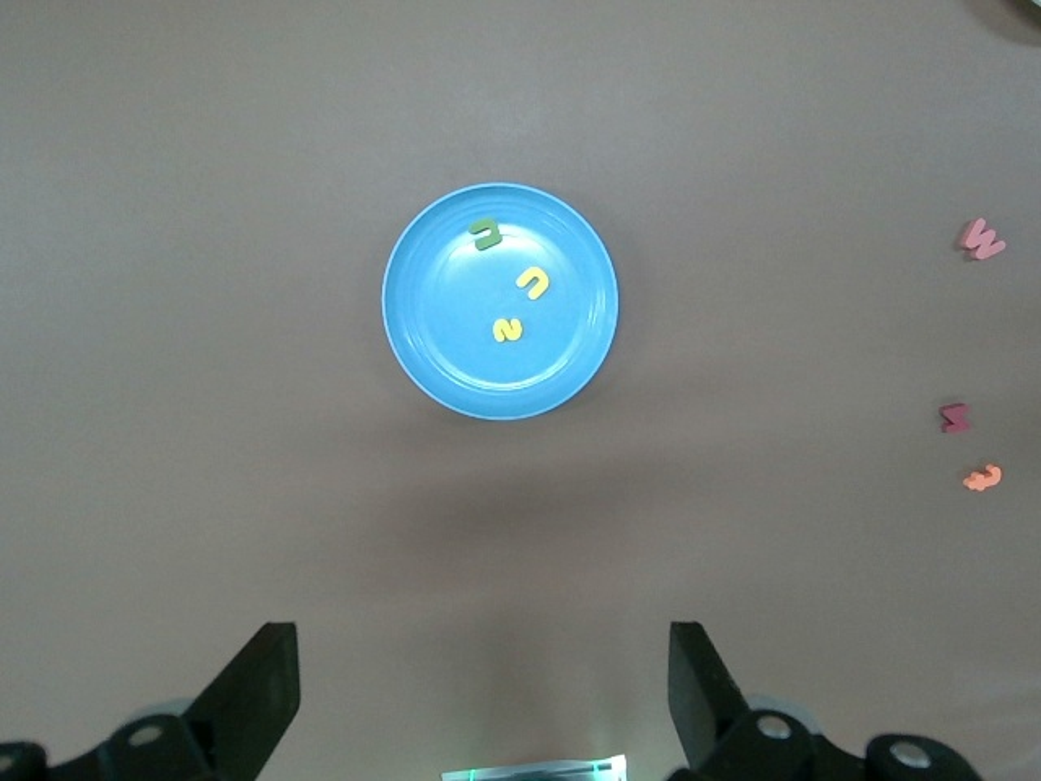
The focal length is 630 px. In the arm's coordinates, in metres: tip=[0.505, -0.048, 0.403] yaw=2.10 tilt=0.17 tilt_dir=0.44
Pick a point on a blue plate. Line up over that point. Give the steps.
Blue plate: at (500, 345)
Spot straight below the gripper: (520, 354)
Offset right in the picture ~ -0.017 m
Offset up in the picture ~ 0.008 m
Picture right, in the arm's axes = (cos(yaw), sin(yaw)) = (cos(2.10), sin(2.10)) = (-0.505, 0.863)
Picture up, in the arm's axes = (-sin(yaw), cos(yaw)) = (-0.863, -0.505)
Move = offset right * picture right + offset up * picture up = -0.017 * (-0.505, 0.863) + 0.008 * (-0.863, -0.505) = (0.002, -0.019) m
Target = tip + move = (0.505, -0.048) + (0.002, -0.019) = (0.507, -0.067) m
Length of the move = sqrt(0.002**2 + (-0.019)**2) = 0.019 m
Lined up already (within 0.02 m)? 0.019 < 0.02, so yes
